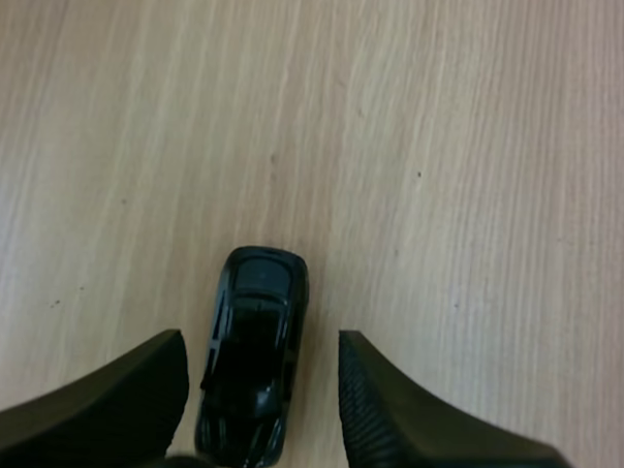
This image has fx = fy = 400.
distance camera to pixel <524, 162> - 14.6 cm
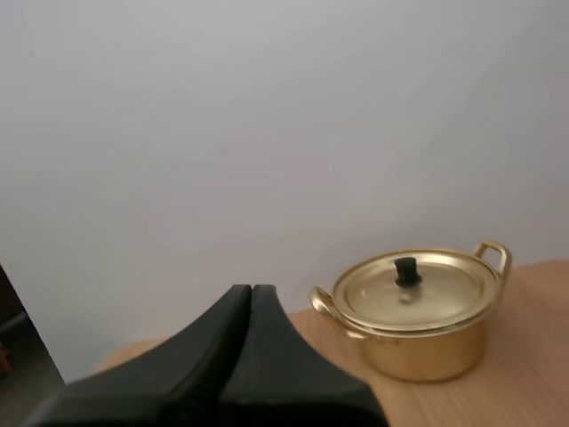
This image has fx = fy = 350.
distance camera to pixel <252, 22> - 40.9 cm
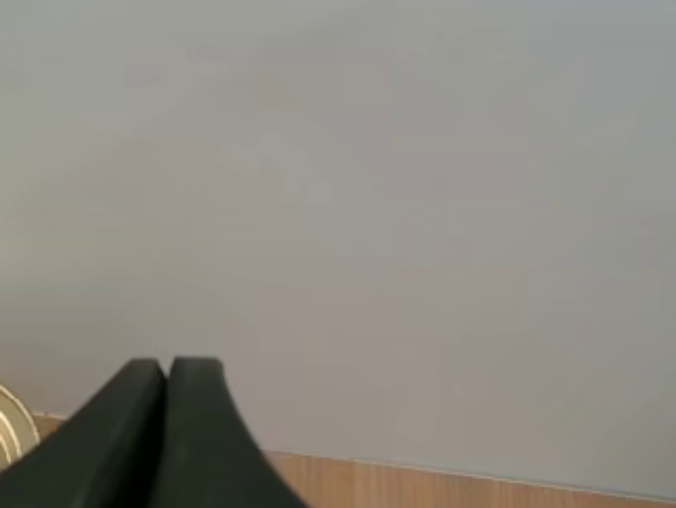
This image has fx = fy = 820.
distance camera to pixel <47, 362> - 50.1 cm
